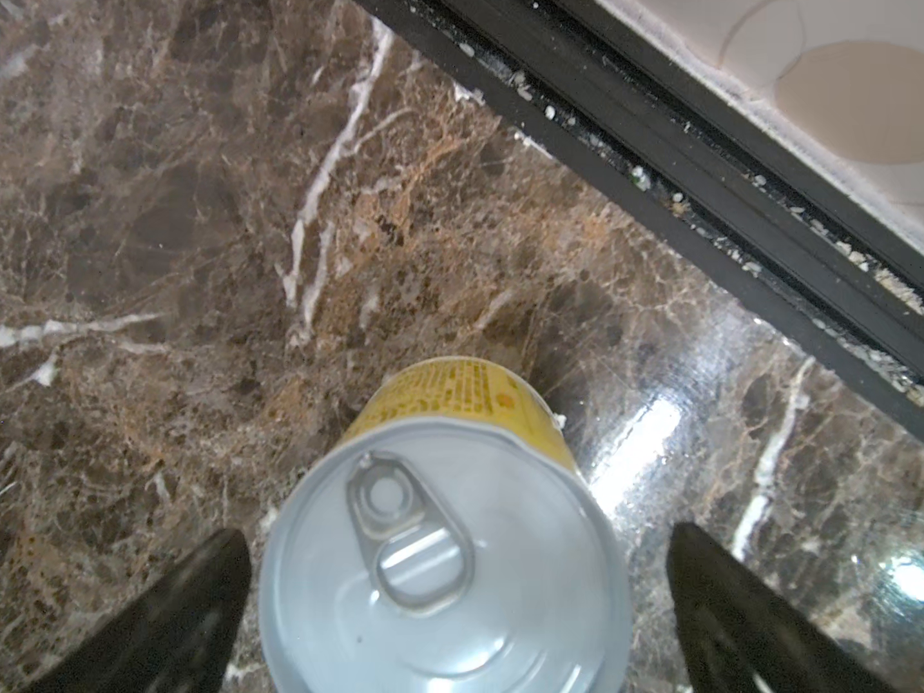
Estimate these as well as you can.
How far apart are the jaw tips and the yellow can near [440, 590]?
7 mm
